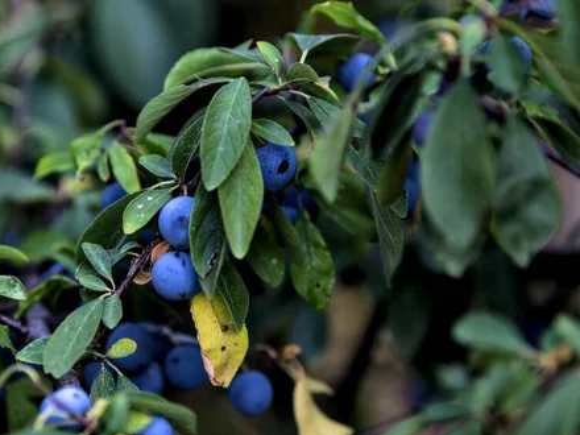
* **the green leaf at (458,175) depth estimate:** 32.5 centimeters
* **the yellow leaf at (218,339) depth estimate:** 38.2 centimeters
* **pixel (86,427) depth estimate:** 33.0 centimeters
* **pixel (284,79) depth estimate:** 39.5 centimeters
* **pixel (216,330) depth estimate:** 38.1 centimeters
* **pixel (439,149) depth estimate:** 32.7 centimeters
